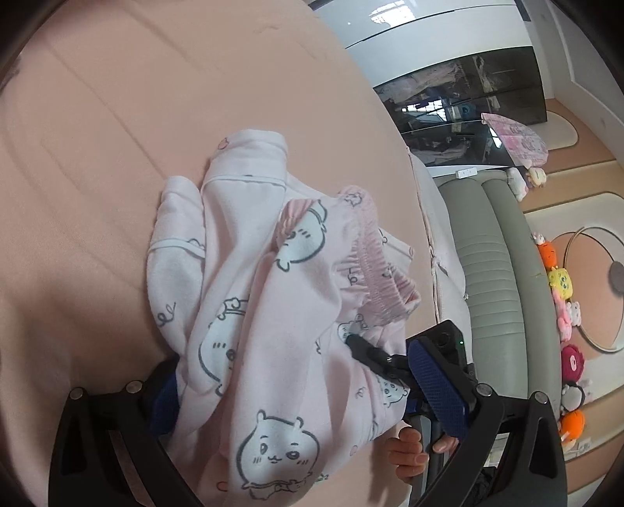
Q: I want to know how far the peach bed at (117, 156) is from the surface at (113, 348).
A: 99 millimeters.
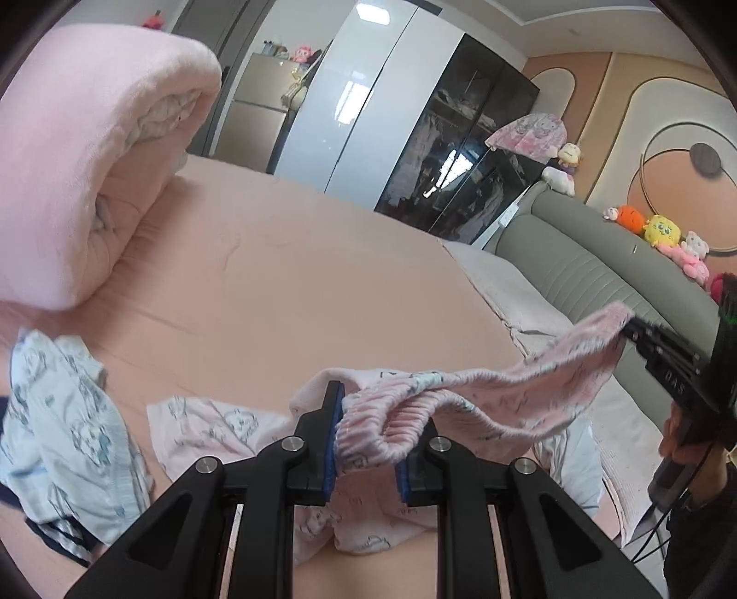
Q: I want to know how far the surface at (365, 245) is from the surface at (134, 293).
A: 590 millimeters.
